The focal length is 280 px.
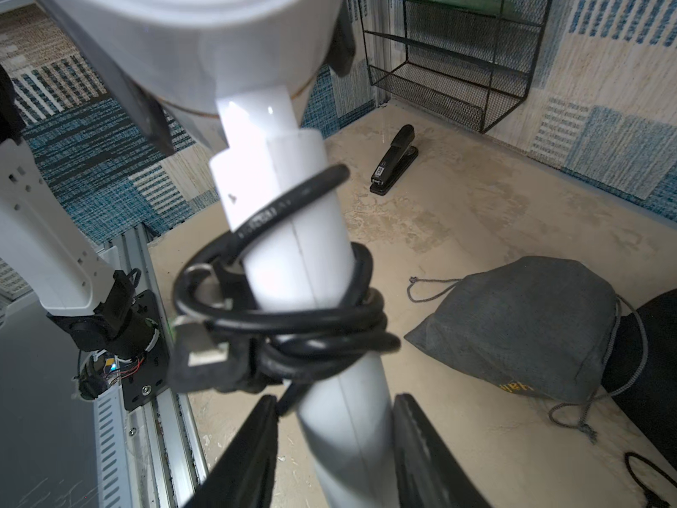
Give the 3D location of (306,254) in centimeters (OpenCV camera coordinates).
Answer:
(-0.8, 0.0, 7.6)

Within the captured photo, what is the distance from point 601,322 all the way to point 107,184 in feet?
2.865

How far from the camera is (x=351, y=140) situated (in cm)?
73.5

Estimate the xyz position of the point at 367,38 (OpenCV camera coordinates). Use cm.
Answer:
(7.7, -53.3, 75.0)

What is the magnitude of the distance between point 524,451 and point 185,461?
16.16 inches

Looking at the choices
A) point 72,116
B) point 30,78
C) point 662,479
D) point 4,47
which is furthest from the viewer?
point 72,116

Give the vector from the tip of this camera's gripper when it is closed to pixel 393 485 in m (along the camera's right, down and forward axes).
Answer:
(0.018, 0.022, 0.000)

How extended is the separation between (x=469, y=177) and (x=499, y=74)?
0.193m

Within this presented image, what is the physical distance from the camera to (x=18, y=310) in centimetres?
58.9

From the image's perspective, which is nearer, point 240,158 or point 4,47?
point 240,158

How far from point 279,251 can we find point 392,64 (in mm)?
851

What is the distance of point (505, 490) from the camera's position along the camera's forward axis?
30.0cm

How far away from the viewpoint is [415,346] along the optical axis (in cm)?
40.1

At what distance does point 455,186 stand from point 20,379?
849 mm

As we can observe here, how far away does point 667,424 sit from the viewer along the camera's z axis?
272mm

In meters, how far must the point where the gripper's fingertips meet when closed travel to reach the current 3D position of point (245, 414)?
0.359

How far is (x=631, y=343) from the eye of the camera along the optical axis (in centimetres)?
30.6

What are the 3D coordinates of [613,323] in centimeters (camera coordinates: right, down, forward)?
(31.1, 7.3, 32.3)

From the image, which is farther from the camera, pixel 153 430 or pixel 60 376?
pixel 60 376

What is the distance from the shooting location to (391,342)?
0.082 metres

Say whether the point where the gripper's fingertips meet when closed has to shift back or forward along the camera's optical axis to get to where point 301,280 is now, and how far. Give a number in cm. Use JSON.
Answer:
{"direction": "back", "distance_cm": 1.9}

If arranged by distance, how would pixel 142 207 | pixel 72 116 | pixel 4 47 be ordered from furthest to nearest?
pixel 142 207 > pixel 72 116 > pixel 4 47

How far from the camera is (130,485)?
365 millimetres

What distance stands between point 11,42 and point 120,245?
0.364 meters

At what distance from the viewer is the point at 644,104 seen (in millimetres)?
424

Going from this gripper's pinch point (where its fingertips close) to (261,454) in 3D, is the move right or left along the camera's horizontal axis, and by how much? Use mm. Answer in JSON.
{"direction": "left", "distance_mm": 20}

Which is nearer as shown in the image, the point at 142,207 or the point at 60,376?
the point at 60,376
